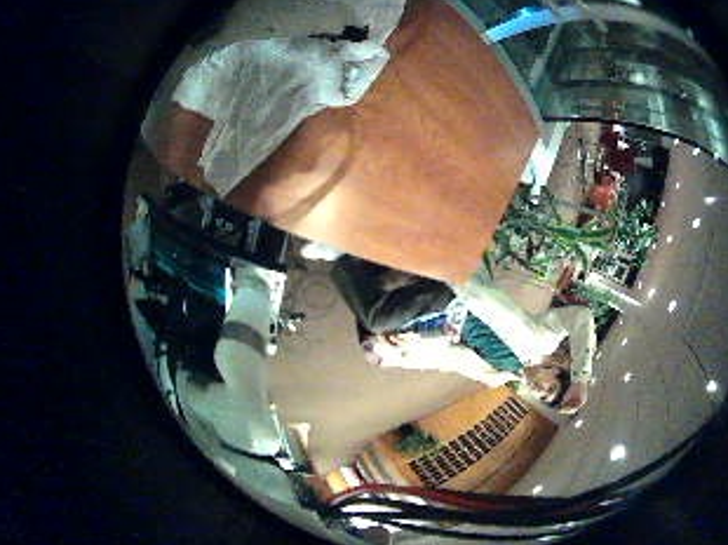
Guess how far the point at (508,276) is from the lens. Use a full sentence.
The point at (508,276) is at a depth of 189.5 cm.

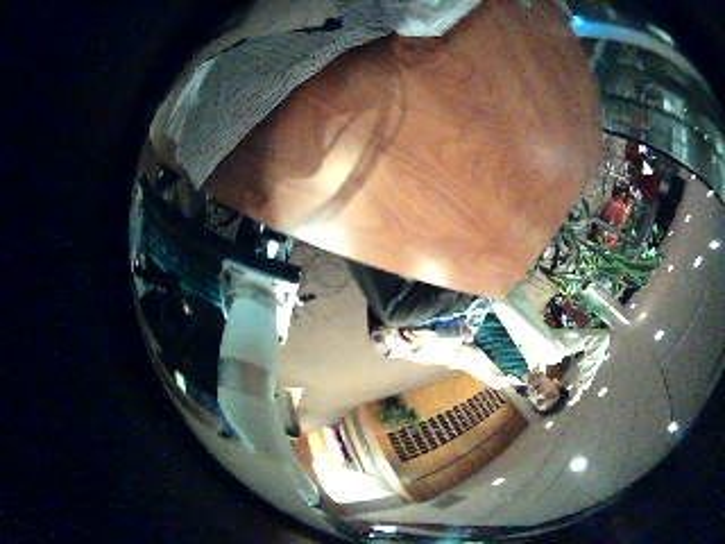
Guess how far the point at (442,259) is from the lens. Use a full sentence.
The point at (442,259) is at a depth of 25.6 cm.

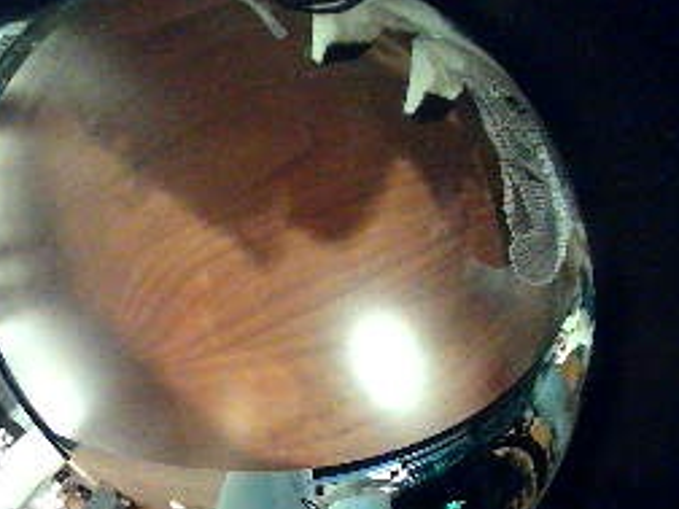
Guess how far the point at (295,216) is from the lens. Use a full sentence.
The point at (295,216) is at a depth of 7.8 cm.

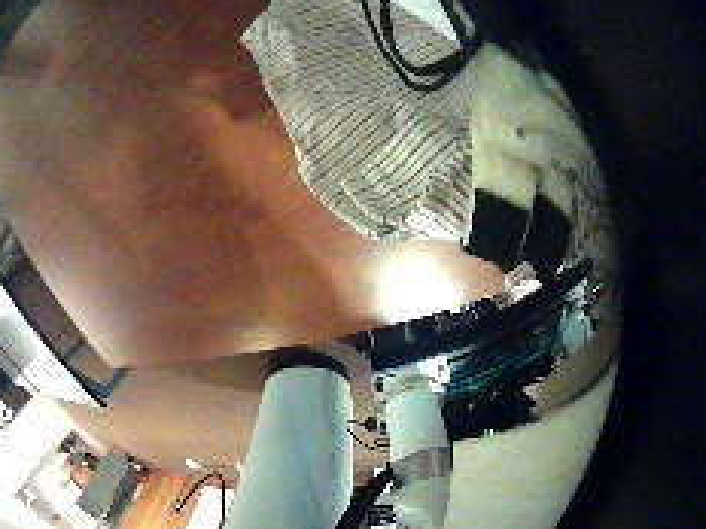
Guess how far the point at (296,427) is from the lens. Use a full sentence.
The point at (296,427) is at a depth of 81.4 cm.

